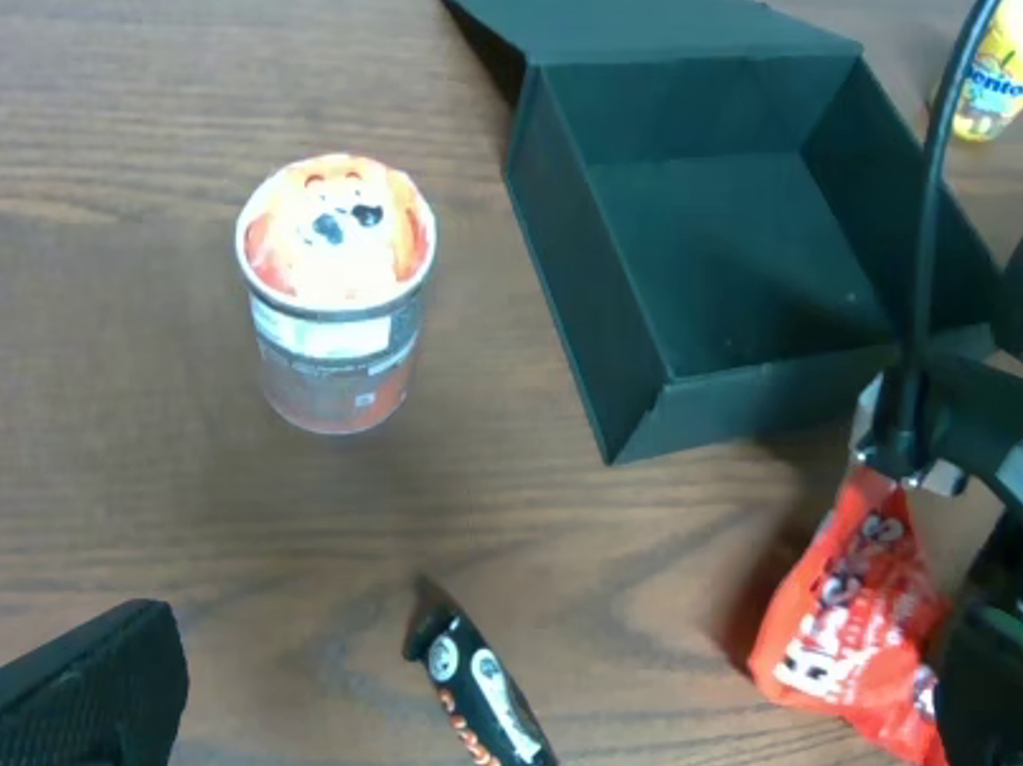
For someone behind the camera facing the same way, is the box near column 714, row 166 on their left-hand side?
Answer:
No.
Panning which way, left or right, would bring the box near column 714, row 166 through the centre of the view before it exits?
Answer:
Right.
